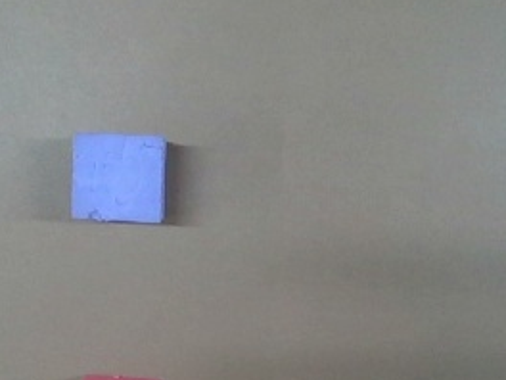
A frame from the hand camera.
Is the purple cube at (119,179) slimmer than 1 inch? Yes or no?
No.

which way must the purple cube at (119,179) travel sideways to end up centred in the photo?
Right.

